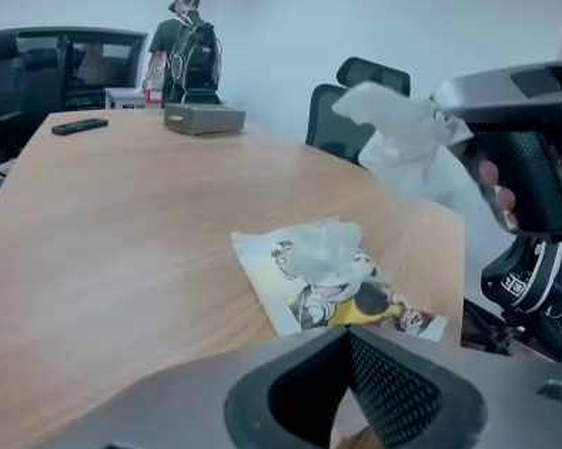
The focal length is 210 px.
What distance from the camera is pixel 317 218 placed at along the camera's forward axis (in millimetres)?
293

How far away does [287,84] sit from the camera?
1662 mm

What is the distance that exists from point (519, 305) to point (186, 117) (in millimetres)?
1357

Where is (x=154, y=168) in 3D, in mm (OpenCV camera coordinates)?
(-206, -86, 338)

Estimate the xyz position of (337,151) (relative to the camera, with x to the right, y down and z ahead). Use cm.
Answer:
(25.5, -34.8, 96.3)

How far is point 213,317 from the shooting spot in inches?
5.80

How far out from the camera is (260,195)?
0.325 m

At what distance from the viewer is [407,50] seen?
96.2 cm

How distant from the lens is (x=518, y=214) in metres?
0.081

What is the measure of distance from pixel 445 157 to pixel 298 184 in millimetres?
1147

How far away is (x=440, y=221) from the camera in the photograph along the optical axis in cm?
38.3

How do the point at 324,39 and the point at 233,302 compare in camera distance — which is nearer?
the point at 233,302

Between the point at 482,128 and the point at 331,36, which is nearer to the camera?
the point at 482,128

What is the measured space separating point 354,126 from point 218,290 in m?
0.981

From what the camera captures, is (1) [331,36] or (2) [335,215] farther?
(1) [331,36]

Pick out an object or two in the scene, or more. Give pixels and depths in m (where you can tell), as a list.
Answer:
- white wet wipe (395, 136): 0.098 m
- person (161, 42)
- pack (333, 278): 0.131 m

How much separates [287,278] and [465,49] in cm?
156.2

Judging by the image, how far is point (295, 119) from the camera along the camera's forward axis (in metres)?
1.689
